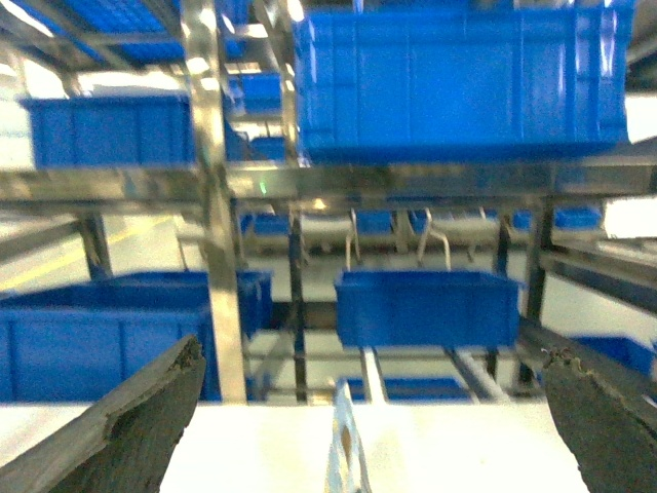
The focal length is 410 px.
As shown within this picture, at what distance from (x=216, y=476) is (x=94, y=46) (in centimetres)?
104.2

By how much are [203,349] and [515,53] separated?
63.0 centimetres

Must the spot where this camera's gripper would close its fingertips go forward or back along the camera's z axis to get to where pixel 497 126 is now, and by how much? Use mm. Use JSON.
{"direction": "forward", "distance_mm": 403}

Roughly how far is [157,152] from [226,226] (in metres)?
0.384

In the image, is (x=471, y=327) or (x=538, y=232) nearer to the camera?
(x=471, y=327)

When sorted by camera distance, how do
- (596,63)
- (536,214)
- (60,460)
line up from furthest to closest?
(536,214) → (596,63) → (60,460)

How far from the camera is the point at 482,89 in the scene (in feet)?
1.647

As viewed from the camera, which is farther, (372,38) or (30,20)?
(30,20)

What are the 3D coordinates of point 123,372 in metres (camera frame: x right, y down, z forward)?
(-0.353, 0.195, 0.686)

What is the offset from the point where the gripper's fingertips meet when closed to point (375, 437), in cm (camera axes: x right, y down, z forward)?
(4.3, 21.5, 44.0)

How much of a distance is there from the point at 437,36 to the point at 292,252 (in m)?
0.868

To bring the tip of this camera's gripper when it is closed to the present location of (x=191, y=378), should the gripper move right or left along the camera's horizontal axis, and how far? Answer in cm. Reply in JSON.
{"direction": "left", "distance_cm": 4.1}

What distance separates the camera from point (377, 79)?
1.657 feet

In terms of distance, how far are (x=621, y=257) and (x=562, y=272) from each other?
0.677ft

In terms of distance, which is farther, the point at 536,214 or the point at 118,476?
the point at 536,214

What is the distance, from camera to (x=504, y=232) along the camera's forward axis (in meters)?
1.283

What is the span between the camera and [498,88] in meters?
0.501

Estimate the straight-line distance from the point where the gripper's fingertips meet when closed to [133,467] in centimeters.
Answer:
5.5

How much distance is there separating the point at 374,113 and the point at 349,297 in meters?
0.593

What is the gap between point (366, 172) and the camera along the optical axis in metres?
0.506

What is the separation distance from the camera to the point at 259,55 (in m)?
1.151

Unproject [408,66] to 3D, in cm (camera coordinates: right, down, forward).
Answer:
(8.8, -23.1, 50.2)

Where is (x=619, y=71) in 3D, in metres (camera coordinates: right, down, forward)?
(0.343, -0.224, 0.498)

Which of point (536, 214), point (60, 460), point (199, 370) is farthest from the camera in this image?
point (536, 214)

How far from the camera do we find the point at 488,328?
1036mm

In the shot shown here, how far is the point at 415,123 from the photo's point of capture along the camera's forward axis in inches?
19.97

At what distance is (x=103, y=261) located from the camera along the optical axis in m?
1.359
